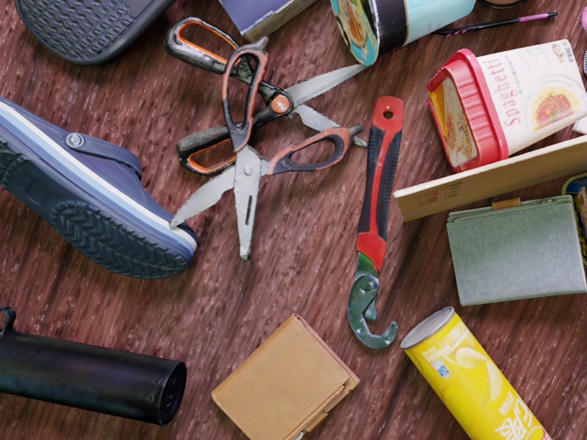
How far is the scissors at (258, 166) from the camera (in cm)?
56.6
